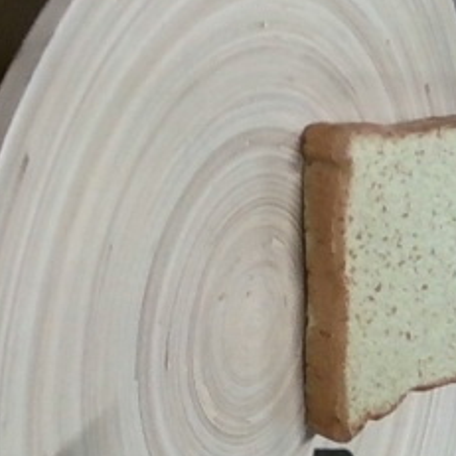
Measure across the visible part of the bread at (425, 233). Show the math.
Actual size ≈ 10.6 cm
Opposite edges: (424, 121), (427, 388)
Apparent size = √((427 - 424)² + (388 - 121)²) = 267 px
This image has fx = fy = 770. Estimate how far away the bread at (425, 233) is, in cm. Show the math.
Distance = focal length · actual size / apparent size = 770 · 10.6 / 267 = 30.6 cm
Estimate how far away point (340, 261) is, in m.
0.269
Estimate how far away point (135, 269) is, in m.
0.206
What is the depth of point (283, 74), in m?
0.255
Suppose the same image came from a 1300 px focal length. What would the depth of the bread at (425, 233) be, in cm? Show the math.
Distance = focal length · actual size / apparent size = 1300 · 10.6 / 267 = 51.6 cm
